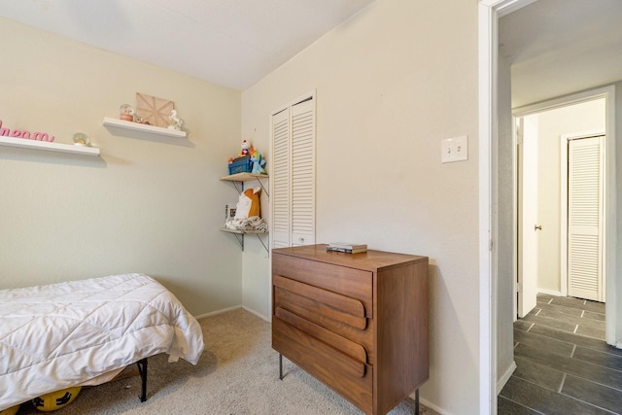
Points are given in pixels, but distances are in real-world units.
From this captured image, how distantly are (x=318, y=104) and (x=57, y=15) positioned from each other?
193 centimetres

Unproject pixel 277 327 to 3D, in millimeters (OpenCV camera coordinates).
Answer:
(-219, 783, 1786)

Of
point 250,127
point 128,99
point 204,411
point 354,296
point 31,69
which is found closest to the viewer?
point 354,296

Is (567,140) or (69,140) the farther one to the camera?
(567,140)

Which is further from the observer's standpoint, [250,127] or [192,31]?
[250,127]

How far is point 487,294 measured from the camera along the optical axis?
1.30 m

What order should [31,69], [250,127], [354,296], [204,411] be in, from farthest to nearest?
[250,127]
[31,69]
[204,411]
[354,296]

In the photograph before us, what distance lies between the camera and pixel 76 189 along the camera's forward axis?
2229mm

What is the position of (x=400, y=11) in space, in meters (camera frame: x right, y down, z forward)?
(0.54, -1.19, 1.65)

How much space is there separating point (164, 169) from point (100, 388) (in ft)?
5.88

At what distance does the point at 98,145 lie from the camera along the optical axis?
2330mm

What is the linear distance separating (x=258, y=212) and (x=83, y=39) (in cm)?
202

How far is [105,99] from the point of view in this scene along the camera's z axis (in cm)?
237

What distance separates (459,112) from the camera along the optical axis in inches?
55.5

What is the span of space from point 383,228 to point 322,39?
1.58 meters

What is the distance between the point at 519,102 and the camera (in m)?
2.69

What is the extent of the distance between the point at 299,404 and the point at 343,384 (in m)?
0.42

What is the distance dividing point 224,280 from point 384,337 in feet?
7.37

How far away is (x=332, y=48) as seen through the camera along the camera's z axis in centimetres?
208

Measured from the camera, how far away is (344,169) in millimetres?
2006

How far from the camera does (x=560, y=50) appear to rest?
1854 mm

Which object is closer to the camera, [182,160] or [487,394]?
[487,394]

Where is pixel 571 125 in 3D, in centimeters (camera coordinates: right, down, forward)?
(333, -104, 348)
